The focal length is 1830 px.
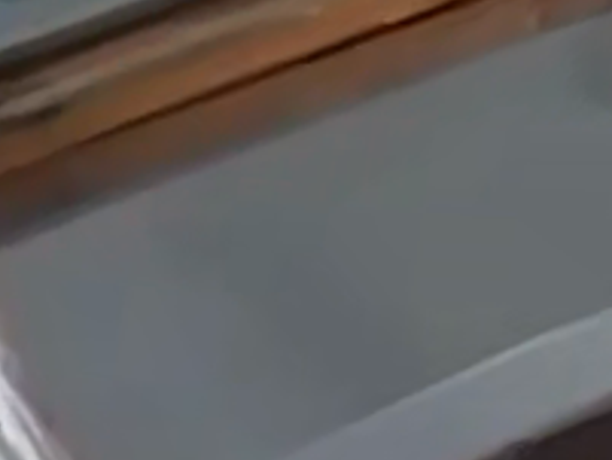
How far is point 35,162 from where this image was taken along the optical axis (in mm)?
723

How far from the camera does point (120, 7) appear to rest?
0.73 meters

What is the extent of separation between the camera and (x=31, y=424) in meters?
0.57

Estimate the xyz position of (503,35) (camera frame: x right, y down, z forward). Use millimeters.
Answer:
(86, -84, 788)

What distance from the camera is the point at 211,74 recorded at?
29.21 inches

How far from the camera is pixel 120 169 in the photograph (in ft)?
2.42

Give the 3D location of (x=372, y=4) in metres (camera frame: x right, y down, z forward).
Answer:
(0.028, -0.093, 0.756)

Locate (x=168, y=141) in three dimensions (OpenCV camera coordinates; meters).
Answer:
(-0.056, -0.036, 0.744)

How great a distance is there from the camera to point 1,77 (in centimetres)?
71.9

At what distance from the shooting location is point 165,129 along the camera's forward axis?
73.9cm

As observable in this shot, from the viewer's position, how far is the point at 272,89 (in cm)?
75.1

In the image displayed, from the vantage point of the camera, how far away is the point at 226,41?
0.74 metres
